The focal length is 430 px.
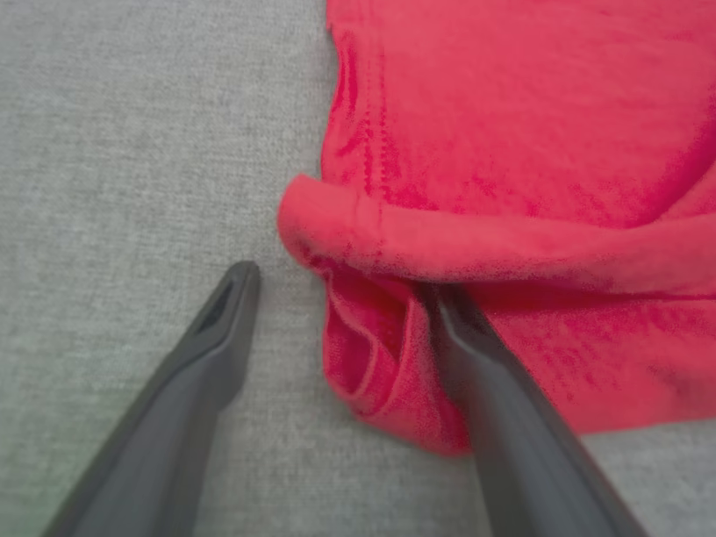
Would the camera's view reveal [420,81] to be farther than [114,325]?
Yes

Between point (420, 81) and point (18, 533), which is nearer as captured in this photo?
point (18, 533)

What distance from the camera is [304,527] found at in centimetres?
7.7

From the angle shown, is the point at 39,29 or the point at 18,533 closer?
the point at 18,533

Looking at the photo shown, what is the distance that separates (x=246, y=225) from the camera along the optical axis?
0.104 meters

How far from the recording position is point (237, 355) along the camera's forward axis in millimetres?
83

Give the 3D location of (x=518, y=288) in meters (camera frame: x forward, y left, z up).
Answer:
(0.101, -0.037, -0.005)

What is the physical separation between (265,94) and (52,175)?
0.203ft

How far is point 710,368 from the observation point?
0.315 ft

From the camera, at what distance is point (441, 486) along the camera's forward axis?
8.3 centimetres

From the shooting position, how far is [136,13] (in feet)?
0.472

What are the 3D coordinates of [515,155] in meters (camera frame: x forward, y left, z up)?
(0.125, -0.046, 0.033)

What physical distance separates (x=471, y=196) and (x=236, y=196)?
0.062 metres

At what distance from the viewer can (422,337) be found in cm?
9.2

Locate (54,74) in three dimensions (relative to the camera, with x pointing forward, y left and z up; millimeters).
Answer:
(123, 92, 59)

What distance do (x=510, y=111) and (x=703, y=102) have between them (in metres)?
0.077

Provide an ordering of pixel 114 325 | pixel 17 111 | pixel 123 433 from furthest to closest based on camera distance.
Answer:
pixel 17 111, pixel 114 325, pixel 123 433

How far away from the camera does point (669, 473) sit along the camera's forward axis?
0.089 meters

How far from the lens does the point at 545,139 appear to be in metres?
0.130

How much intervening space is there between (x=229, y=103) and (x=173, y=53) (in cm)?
3.1

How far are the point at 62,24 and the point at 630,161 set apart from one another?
0.190m

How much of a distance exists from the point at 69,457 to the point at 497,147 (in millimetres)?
127

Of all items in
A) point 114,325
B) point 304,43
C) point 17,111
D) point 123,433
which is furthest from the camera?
point 304,43
